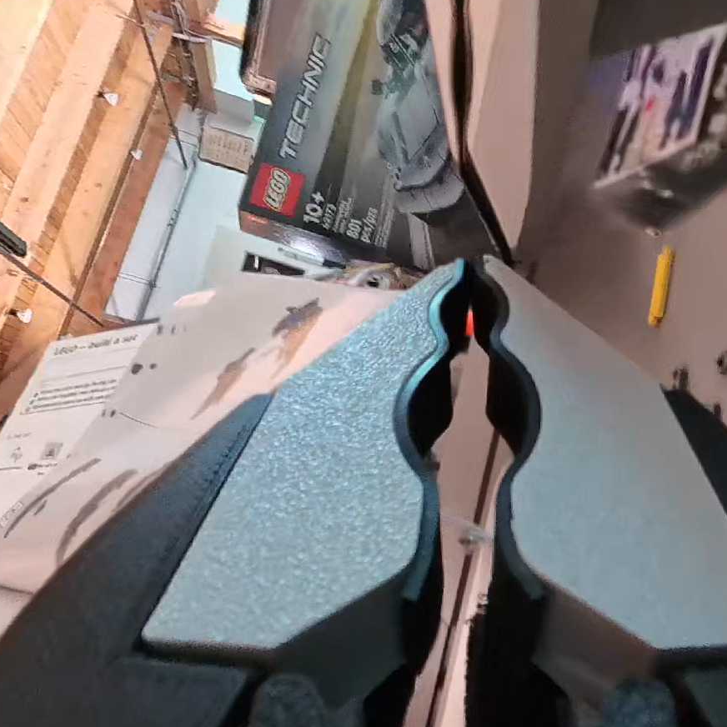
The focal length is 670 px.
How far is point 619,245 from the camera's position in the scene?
40.7cm

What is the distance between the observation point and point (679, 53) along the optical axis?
380 millimetres

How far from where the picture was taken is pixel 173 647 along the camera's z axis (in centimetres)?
6.9

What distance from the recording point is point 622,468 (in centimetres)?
7.9

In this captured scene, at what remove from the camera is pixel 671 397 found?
8.9 centimetres

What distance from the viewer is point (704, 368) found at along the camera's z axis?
28.1cm
